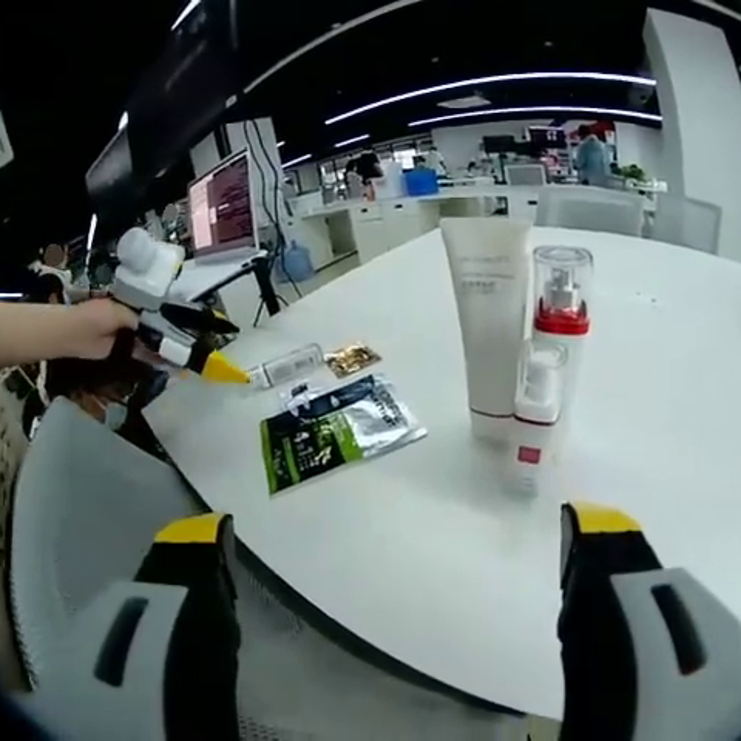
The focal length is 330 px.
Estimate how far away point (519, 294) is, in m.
0.197
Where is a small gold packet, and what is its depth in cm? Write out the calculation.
Location: (346, 362)
Edge pixels: (329, 367), (371, 350)
Size in pixels = sqrt((371 - 329)**2 + (367 - 350)**2) = 45 px
Real size ~ 6.1 cm
Depth = focal length * real size / size in pixels = 330 * 6.1 / 45 = 44.7 cm
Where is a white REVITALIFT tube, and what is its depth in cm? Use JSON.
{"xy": [487, 247], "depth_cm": 19.0}
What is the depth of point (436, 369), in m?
0.383
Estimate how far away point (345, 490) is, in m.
0.261
